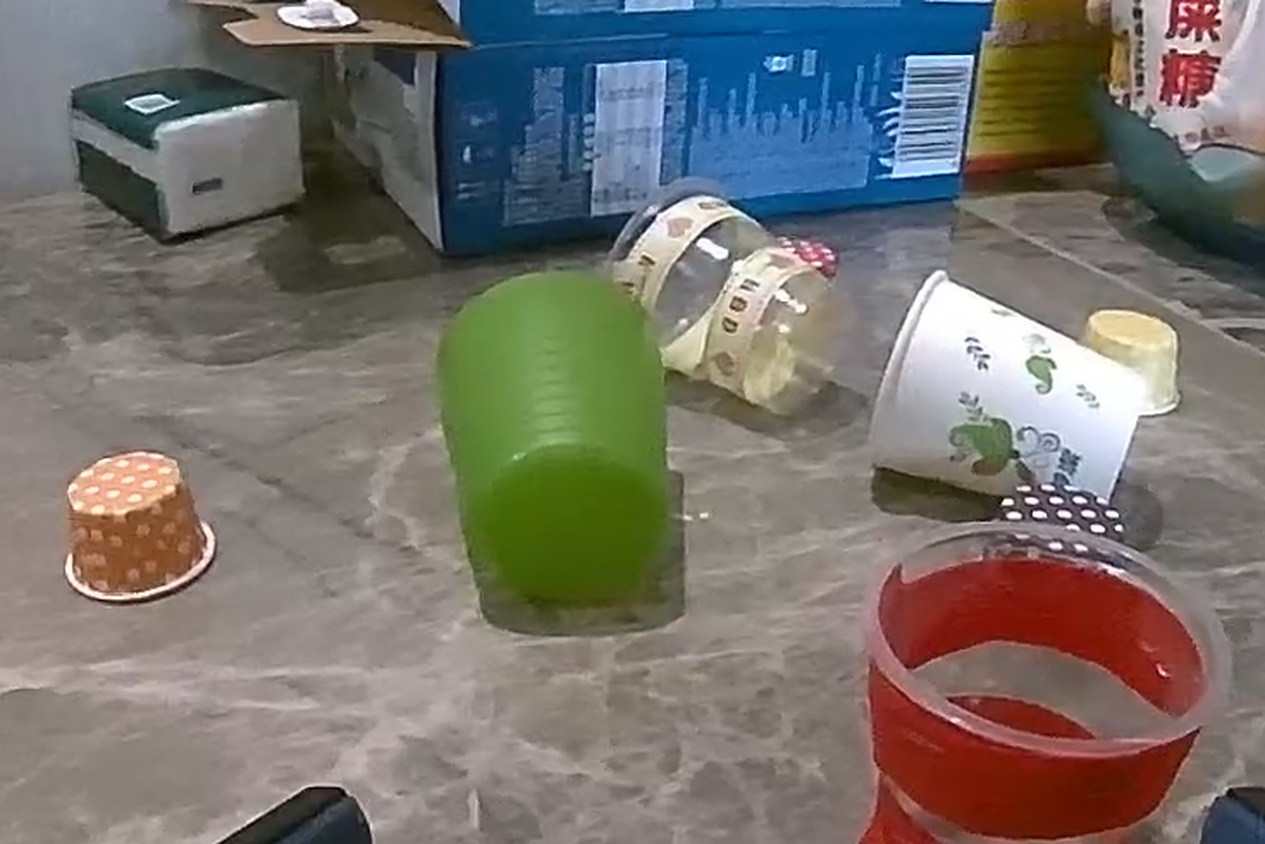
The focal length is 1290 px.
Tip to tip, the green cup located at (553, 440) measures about 106 mm.
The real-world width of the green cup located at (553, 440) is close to 61 mm.
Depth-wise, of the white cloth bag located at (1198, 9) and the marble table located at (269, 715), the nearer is the marble table.
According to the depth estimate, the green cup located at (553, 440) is 337 mm from the camera.
